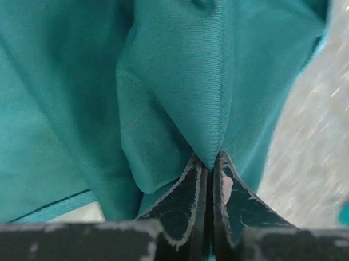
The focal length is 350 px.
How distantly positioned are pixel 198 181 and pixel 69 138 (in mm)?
96

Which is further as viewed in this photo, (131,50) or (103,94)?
(103,94)

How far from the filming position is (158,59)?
0.143 m

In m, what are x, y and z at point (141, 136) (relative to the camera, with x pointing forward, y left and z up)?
(0.151, 0.014, -0.002)

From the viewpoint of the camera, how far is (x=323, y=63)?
285mm

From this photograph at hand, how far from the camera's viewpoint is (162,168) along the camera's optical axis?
147 millimetres

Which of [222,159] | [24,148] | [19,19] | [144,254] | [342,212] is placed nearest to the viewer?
[144,254]

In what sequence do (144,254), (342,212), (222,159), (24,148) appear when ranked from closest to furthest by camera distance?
(144,254) < (222,159) < (24,148) < (342,212)

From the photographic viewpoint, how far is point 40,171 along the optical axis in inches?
7.51

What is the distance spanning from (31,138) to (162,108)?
76 millimetres

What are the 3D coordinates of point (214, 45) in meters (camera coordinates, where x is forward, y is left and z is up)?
(0.134, -0.016, 0.033)

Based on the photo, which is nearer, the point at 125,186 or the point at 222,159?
the point at 222,159

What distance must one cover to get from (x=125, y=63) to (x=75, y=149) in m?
0.056

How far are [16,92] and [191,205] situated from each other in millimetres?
121

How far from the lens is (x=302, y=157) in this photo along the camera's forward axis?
312 mm

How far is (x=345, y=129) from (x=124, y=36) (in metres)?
0.256

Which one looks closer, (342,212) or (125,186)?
(125,186)

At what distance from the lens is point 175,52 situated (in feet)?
0.452

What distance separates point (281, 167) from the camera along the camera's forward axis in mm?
301

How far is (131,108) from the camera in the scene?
0.500 ft

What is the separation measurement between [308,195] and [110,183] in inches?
9.05

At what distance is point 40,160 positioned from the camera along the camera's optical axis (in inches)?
7.44

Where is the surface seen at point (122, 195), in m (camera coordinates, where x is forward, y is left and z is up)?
(0.186, 0.026, -0.034)
